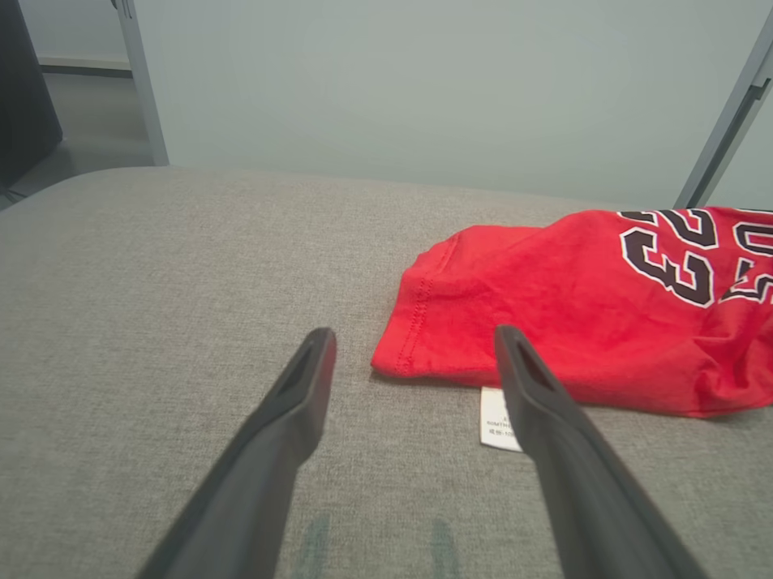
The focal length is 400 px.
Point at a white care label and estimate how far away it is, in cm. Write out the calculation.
Position in the image: (496, 426)
Endpoints: (482, 387), (502, 448)
Size in the image = √((502 - 482)² + (448 - 387)²) = 64 px
Actual size ≈ 3.2 cm
Distance from the camera = focal length · actual size / size in the image = 400 · 3.2 / 64 = 20.0 cm
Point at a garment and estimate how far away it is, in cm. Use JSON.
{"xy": [693, 310], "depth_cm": 24.6}
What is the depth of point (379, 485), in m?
0.165
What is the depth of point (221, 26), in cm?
57.5
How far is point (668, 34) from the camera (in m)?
0.591
